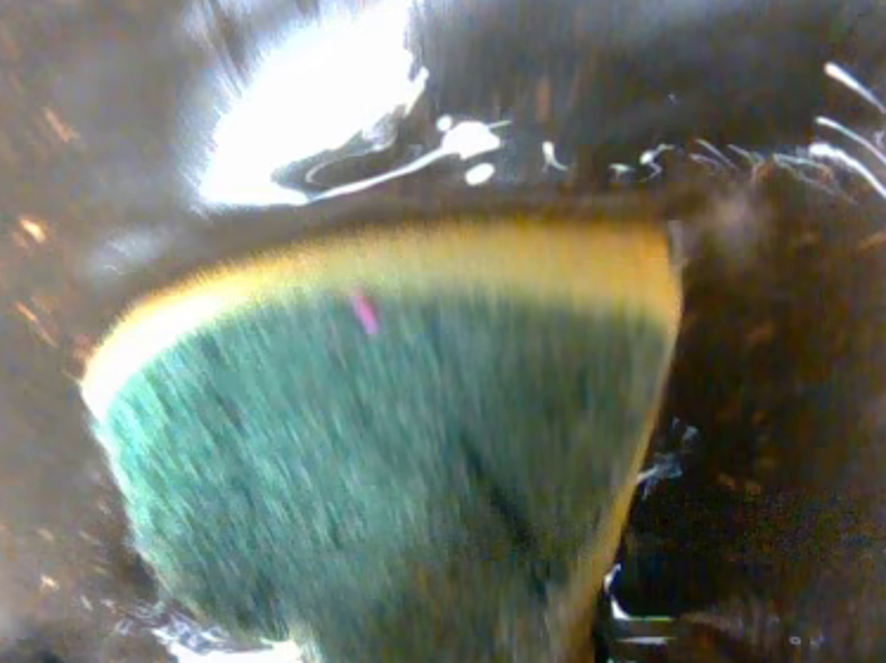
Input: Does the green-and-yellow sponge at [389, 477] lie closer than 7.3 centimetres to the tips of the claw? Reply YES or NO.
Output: YES
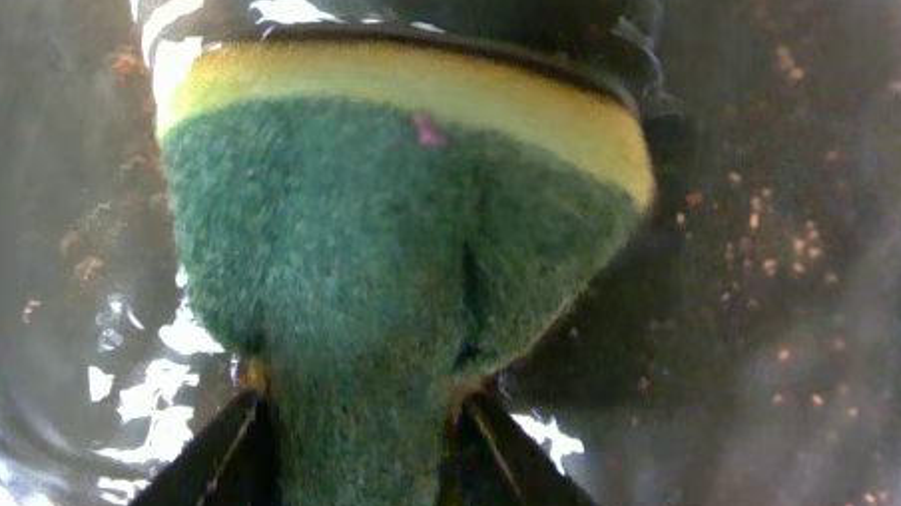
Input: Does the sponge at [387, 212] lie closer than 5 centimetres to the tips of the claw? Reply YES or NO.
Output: YES
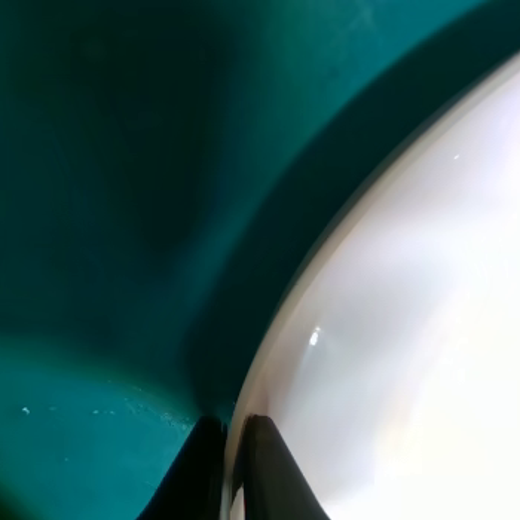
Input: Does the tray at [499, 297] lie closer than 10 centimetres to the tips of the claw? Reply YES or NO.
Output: YES
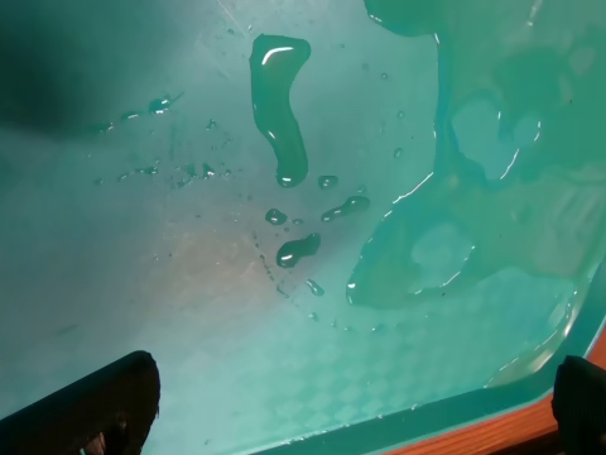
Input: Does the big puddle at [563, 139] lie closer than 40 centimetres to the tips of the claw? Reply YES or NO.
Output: YES
